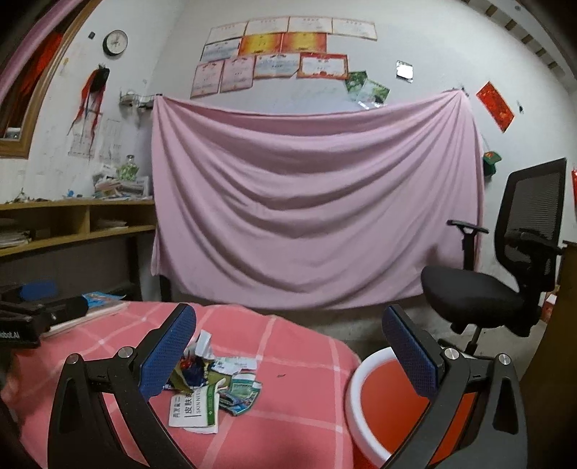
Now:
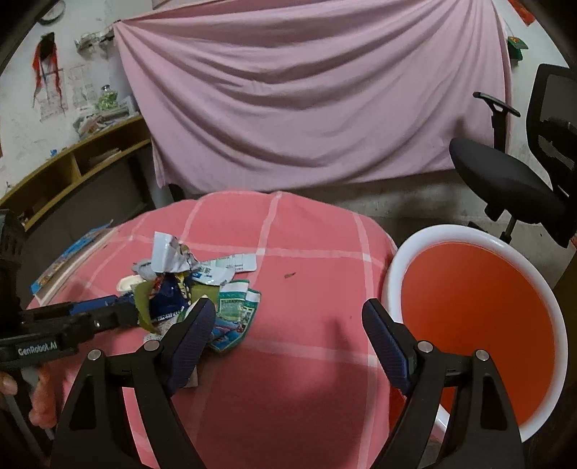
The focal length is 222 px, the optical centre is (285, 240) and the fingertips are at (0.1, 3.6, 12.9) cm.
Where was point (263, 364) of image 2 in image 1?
[265, 424]
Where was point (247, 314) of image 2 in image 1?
[252, 395]
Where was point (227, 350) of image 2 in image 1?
[239, 413]
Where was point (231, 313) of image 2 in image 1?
[242, 392]
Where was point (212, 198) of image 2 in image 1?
[220, 310]
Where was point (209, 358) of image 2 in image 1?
[225, 417]
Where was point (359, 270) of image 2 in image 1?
[330, 377]
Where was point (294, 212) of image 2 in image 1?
[285, 332]
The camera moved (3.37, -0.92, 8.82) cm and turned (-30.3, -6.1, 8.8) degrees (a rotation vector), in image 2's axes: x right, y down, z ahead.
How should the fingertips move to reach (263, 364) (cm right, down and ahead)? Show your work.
Match in image 1: (265, 424)
Lens distortion: too large to triangulate
Depth: about 12.7 cm
Right of the camera: about -1.5 cm
Down from the camera: about 8.1 cm
From the fingertips = (right, down, depth) - fingertips = (-1.5, 8.1, 12.7) - (0.1, 3.6, 12.9) = (-1.6, 4.5, -0.2) cm
Would closing now pinch that exact spot? no
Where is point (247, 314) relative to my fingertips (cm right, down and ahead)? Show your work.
Match in image 1: (252, 395)
Lens distortion: too large to triangulate
Depth: about 15.3 cm
Right of the camera: about -2.8 cm
Down from the camera: about 5.3 cm
From the fingertips = (right, down, depth) - fingertips = (-2.8, 5.3, 15.3) - (0.1, 3.6, 12.9) = (-2.9, 1.7, 2.4) cm
Would closing now pinch that exact spot? no
